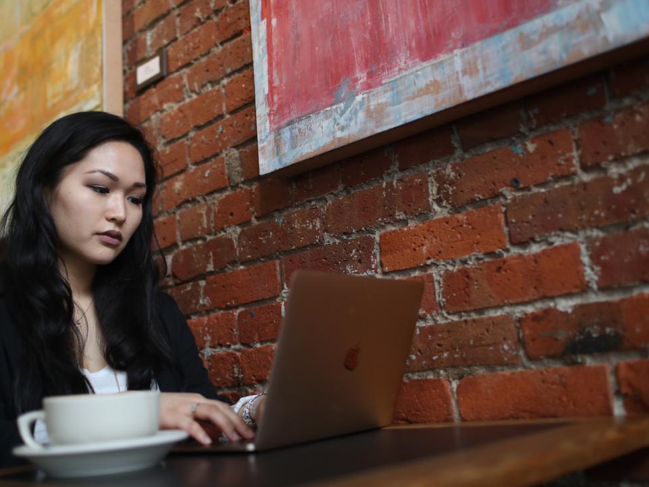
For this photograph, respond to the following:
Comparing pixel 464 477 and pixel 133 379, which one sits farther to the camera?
pixel 133 379

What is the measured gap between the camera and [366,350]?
1.04 m

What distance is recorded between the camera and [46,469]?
0.73 meters

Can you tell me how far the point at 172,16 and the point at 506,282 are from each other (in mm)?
1278

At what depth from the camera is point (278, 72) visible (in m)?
1.47

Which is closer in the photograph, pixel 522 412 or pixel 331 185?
pixel 522 412

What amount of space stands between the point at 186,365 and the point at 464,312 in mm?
722

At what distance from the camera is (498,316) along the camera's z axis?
1.13 meters

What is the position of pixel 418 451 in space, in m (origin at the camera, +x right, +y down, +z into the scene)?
(0.11, 0.24, 0.75)

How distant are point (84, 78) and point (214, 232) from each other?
74cm

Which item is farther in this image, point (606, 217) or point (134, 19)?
point (134, 19)

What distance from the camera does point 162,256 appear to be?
1821 millimetres

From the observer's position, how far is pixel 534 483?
0.62 meters

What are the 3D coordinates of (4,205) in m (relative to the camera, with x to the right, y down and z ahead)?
(-1.09, -0.13, 2.20)

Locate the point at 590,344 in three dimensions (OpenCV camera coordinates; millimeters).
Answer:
(410, 155, 1023)

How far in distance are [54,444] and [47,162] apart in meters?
0.87

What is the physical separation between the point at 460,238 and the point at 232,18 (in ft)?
2.90

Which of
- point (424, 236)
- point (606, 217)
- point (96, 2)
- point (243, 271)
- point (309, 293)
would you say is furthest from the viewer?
point (96, 2)

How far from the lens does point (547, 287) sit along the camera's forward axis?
1.07 metres

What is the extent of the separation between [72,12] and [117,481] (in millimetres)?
1804

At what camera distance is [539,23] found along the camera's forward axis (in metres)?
1.04

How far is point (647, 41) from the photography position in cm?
94

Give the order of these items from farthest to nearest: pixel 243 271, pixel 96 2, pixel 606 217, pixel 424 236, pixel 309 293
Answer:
1. pixel 96 2
2. pixel 243 271
3. pixel 424 236
4. pixel 606 217
5. pixel 309 293
